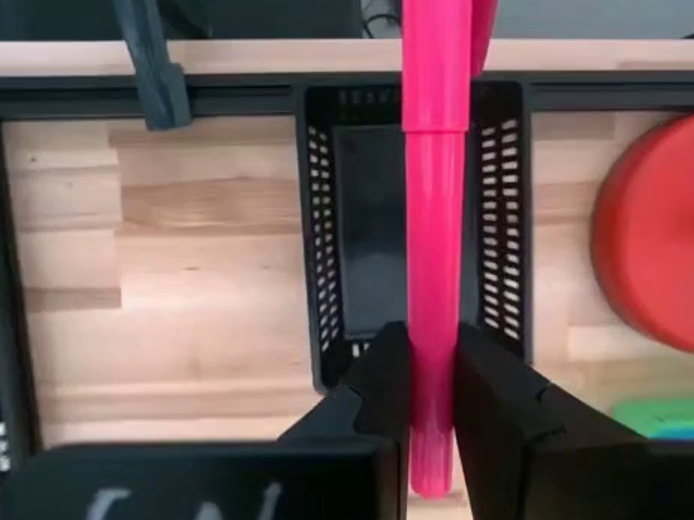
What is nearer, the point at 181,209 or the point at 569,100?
the point at 569,100

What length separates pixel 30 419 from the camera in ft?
0.993

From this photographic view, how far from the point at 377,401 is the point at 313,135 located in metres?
0.197

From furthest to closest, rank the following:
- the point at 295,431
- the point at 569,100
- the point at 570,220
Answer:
1. the point at 570,220
2. the point at 569,100
3. the point at 295,431

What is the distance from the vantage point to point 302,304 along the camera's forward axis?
0.973 feet

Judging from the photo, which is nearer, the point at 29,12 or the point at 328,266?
the point at 328,266

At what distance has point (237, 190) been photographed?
0.951 feet

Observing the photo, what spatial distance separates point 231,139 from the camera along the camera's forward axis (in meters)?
0.286

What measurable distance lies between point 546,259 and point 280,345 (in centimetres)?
17.2

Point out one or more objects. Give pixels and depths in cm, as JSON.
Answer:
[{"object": "pink marker", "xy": [431, 214], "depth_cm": 8.2}, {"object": "black bin", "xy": [341, 244], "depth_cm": 28.9}]

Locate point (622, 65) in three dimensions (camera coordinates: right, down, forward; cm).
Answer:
(16.1, -11.4, 26.8)

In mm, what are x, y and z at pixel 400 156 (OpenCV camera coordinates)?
(31, -60, 281)

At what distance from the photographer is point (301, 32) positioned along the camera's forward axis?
0.284 m

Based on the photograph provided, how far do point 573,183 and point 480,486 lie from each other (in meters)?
0.251

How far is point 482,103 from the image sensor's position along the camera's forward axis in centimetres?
25.0

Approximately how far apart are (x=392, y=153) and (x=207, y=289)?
136mm

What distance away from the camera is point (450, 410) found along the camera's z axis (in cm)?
9.3

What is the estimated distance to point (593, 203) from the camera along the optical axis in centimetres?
28.5
